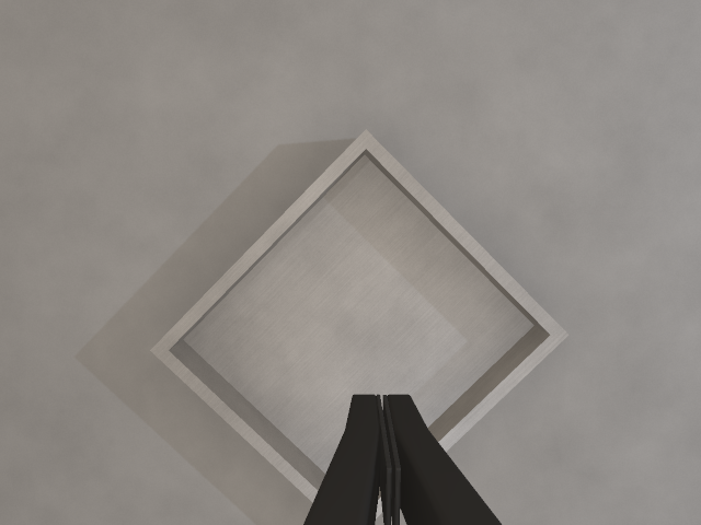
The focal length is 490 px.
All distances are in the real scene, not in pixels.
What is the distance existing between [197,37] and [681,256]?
311 mm

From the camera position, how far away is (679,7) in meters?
0.277

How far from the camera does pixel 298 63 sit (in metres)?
0.279

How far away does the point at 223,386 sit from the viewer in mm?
284

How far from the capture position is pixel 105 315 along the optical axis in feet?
0.959

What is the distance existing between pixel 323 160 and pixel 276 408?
0.152 m

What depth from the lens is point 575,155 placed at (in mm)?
284

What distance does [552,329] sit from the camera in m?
0.266

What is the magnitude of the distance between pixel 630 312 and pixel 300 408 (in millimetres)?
207

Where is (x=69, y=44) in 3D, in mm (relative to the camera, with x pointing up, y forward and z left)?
(125, 278, 161)

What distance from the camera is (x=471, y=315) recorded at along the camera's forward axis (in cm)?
28.9

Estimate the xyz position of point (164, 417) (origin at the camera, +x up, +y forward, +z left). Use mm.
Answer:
(-95, 298, 114)

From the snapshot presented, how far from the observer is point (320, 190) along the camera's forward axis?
0.259 meters

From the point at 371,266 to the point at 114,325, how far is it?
0.522 feet

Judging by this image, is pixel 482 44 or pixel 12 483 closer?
pixel 482 44

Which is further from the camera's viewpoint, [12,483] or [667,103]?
[12,483]
